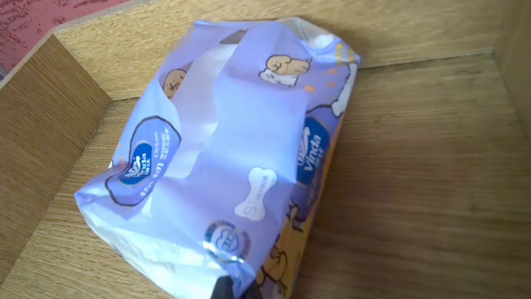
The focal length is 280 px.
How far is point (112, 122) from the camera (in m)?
0.26
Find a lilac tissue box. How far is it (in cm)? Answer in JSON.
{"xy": [228, 157], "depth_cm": 11.1}
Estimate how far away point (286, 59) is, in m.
0.14
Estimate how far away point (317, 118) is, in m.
0.12
